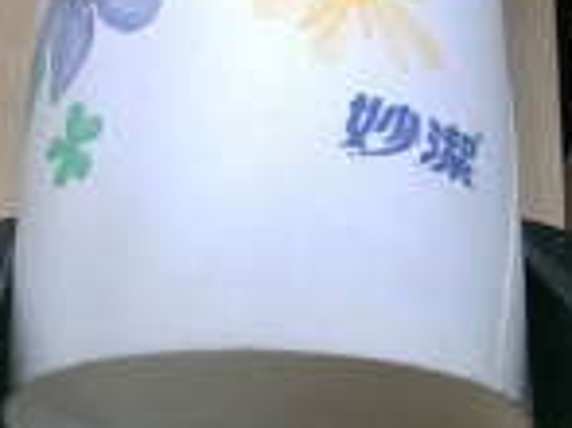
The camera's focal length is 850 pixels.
What's the camera depth reading for the cup at column 266, row 110? Roughly is fine. Don't use digits. seventy-one millimetres
What distance separates the cup at column 266, row 110 from the spot at column 99, row 258? Roughly is fine. Don't use digits. nineteen millimetres
Distance of the spot at column 75, row 301 from the lens? Roughly is fine. Don't use digits. seventy-one millimetres
how far away is the spot at column 422, row 321 from the camera in this shot
Roughly is fine. Don't use digits. seventy-one millimetres
What's the z-distance of the spot at column 9, row 169 from the camera? Roughly is fine. Don't use digits. two hundred thirty-six millimetres
Checking: how far is the spot at column 406, row 340 from my camera right now? Roughly is fine. Don't use digits. seventy millimetres
